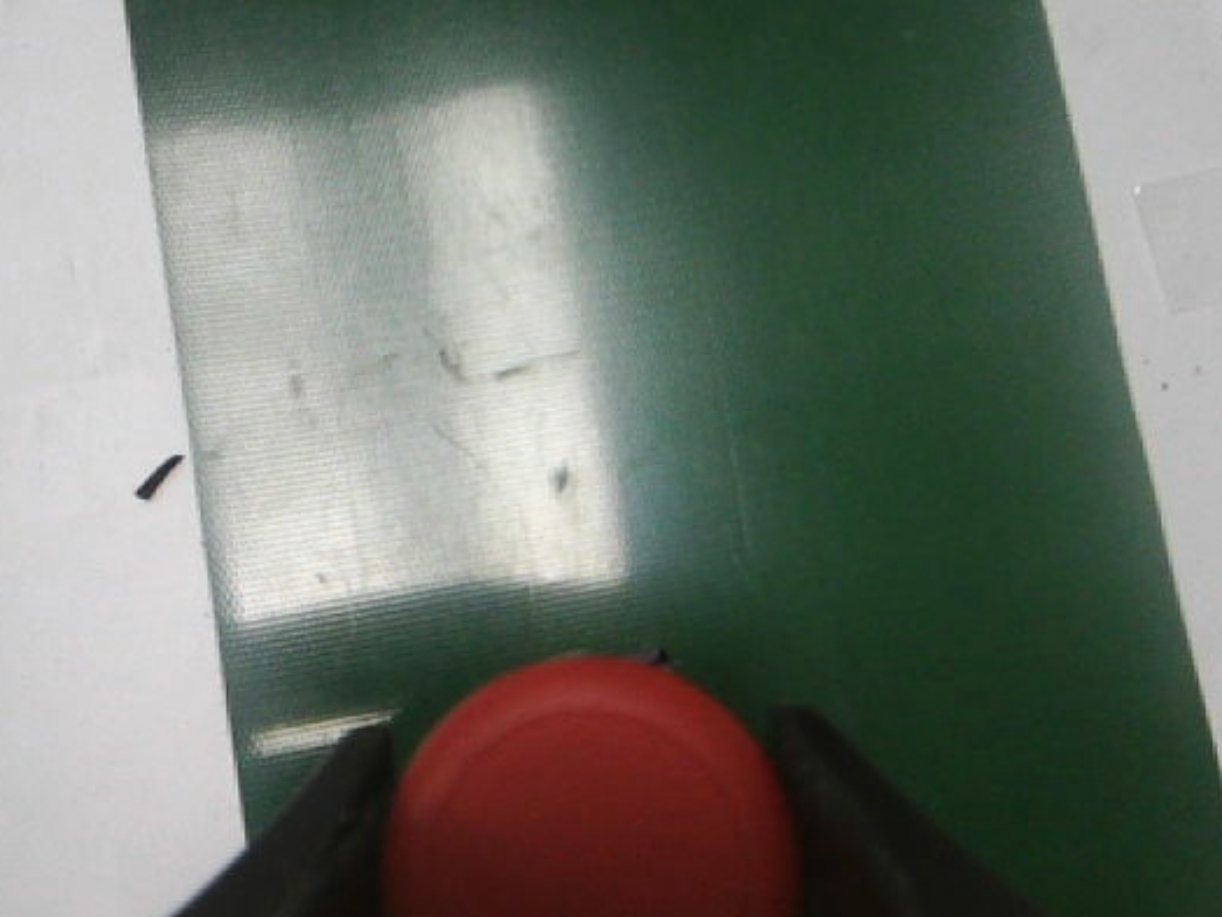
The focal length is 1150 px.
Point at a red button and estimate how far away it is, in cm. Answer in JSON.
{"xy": [593, 855], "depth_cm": 9.8}
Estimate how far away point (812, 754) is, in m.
0.104
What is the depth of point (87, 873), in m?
0.244
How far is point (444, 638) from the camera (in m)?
0.179
